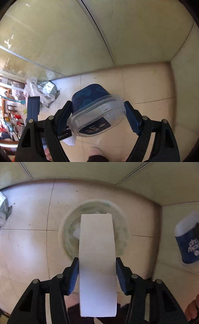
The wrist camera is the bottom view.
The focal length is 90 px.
From the look of it, the long white cardboard box seen at (97, 260) is 11 cm from the camera.
Of the point at (113, 184) and the point at (30, 227), the camera is closer to the point at (30, 227).
The round pale-green bin seen at (120, 231) has a depth from the camera of 23 cm.
The distance separating the long white cardboard box seen at (97, 260) and the round pale-green bin seen at (120, 231) is roughly 14 cm.
The distance between the camera and the point at (27, 232) comes out to 25 cm.
distance from the point at (134, 210) to the point at (143, 204) is roughly 8 cm
The point at (57, 260) lies at roughly 31 cm from the camera.
The distance between the camera and the point at (140, 172) comes out to 17 cm.
